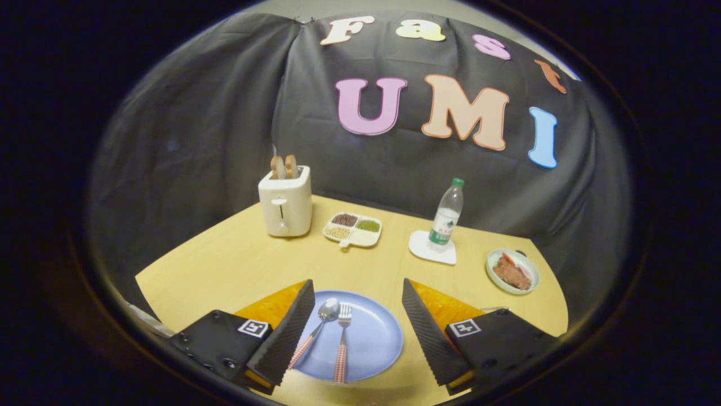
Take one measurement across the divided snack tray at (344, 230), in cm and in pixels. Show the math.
True size: about 15.8 cm
Edge pixels: (325, 225), (379, 236)
Size in pixels = sqrt((379 - 325)^2 + (236 - 225)^2) = 55 px
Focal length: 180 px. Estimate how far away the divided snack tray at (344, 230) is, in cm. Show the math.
Depth = focal length * true size / size in pixels = 180 * 15.8 / 55 = 51.7 cm
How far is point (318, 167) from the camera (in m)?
0.792
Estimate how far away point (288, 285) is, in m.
0.327
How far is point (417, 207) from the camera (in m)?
0.736
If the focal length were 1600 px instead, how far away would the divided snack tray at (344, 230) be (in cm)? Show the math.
Depth = focal length * true size / size in pixels = 1600 * 15.8 / 55 = 459.6 cm
